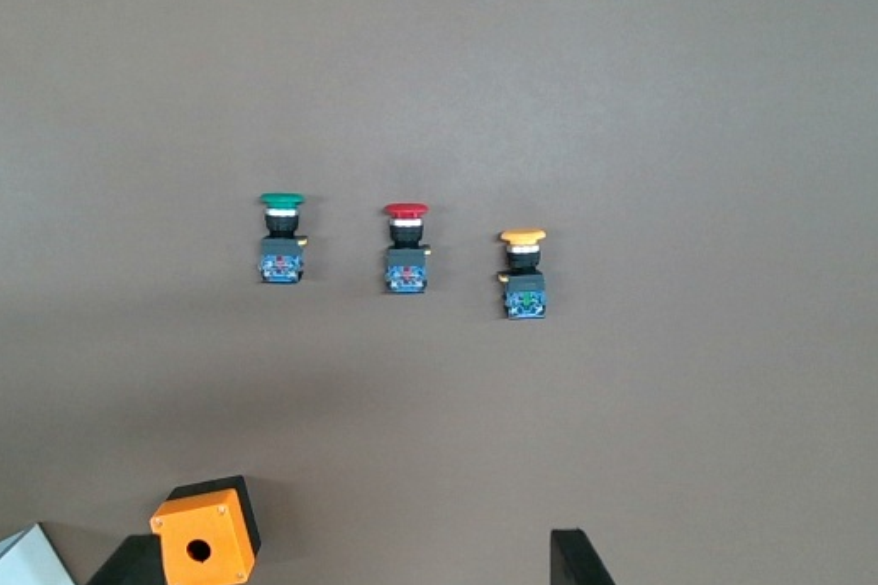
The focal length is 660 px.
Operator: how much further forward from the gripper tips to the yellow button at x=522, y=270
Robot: About 0.431 meters
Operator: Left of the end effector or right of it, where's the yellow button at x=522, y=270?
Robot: Right
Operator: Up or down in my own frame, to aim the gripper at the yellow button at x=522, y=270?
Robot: Up
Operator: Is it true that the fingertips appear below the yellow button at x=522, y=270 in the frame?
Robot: Yes
